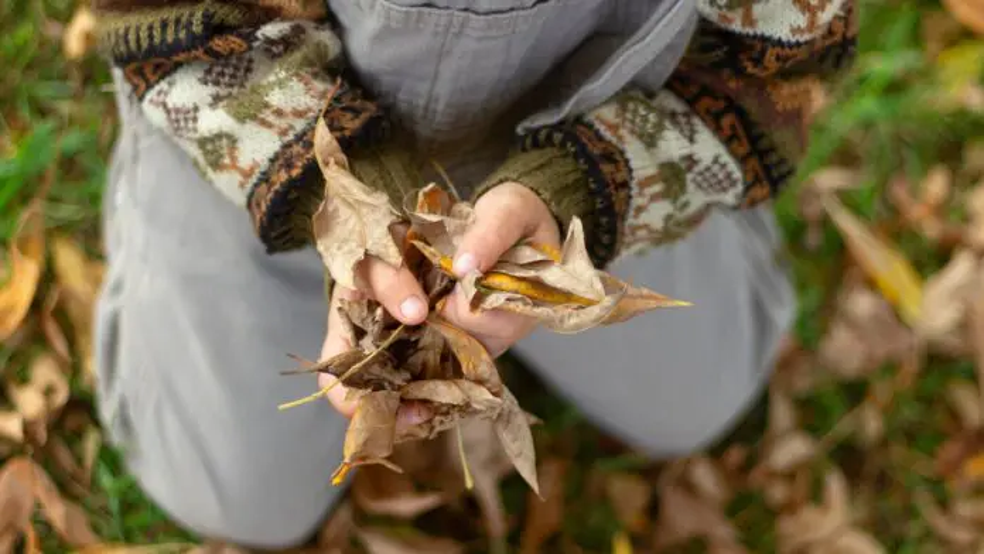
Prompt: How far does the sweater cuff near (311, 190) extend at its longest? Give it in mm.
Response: about 74 mm

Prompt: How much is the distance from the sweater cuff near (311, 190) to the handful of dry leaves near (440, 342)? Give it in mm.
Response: about 97 mm

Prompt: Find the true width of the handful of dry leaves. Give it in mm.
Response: about 139 mm

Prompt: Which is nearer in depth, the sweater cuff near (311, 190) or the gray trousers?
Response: the sweater cuff

